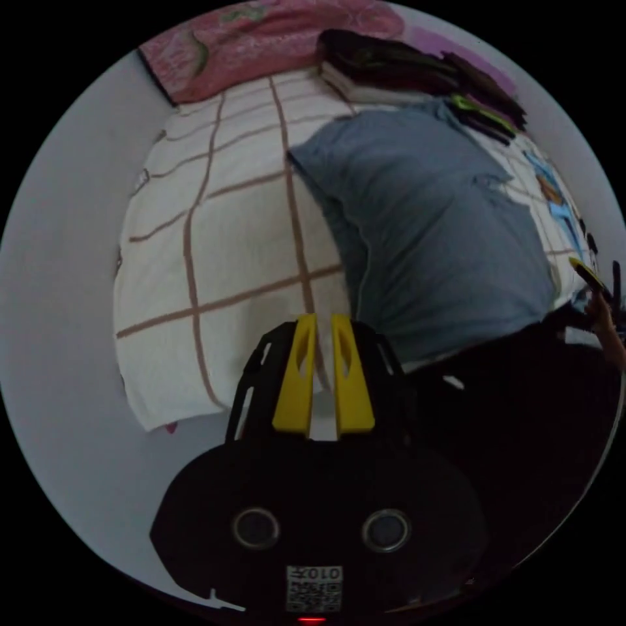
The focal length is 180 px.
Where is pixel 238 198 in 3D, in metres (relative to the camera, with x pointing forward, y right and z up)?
(0.310, -0.161, 0.251)

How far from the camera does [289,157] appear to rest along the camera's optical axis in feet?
1.018

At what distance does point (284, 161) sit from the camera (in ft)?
1.019

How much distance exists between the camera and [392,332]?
11.50 inches

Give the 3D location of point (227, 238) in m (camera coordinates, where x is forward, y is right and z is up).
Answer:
(0.313, -0.172, 0.158)

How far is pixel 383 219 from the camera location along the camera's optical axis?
293mm

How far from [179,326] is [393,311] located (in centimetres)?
41.0

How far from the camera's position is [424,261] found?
0.288 meters

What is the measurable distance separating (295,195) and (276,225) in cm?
7.5

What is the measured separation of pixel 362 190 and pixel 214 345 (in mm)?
413

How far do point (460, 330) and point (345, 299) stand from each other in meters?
0.232

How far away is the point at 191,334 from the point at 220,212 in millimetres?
255

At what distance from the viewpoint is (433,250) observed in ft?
0.943

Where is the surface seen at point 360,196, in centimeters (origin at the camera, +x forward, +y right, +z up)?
(29.4, 8.4, 23.3)

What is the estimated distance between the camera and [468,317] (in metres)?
0.280

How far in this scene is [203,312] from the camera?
31.9 centimetres

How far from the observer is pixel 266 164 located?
1.027 feet

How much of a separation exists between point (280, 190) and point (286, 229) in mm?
95
